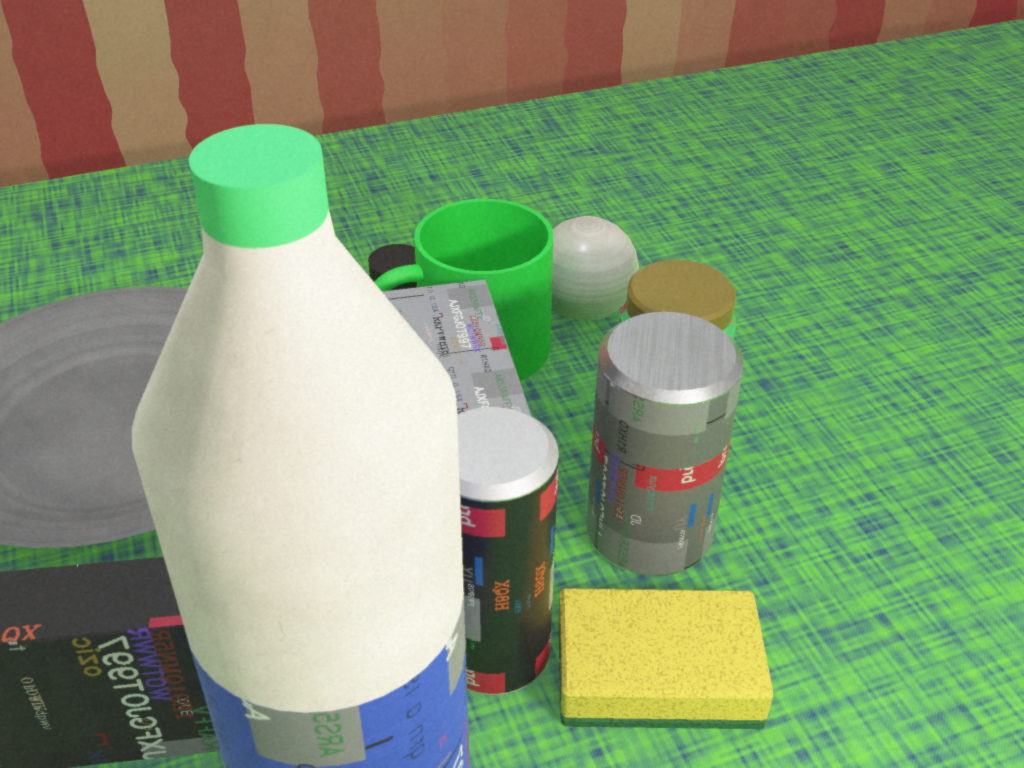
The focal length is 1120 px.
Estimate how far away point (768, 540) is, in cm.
58.2
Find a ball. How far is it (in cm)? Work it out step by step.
Position in the image: (591, 268)
Edges: (594, 319), (596, 217)
Span in the image = sqrt((596 - 594)**2 + (319 - 217)**2) = 102 px
True span ~ 6.4 cm
Depth = focal length * true span / span in the image = 1120 * 6.4 / 102 = 70.3 cm
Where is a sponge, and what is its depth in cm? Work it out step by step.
Position in the image: (662, 659)
Edges: (559, 657), (766, 660)
Span in the image = sqrt((766 - 559)**2 + (660 - 657)**2) = 207 px
True span ~ 9.1 cm
Depth = focal length * true span / span in the image = 1120 * 9.1 / 207 = 49.2 cm
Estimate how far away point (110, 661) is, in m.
0.438
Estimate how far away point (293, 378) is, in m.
0.267
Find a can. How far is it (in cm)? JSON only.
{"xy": [660, 440], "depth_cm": 49.9}
